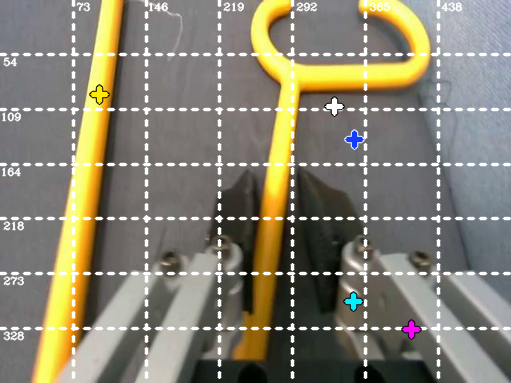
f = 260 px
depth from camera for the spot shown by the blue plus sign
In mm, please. 166 millimetres
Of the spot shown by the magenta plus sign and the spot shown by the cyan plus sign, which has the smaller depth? the spot shown by the magenta plus sign
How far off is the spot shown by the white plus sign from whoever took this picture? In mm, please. 169 millimetres
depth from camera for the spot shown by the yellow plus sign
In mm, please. 157 millimetres
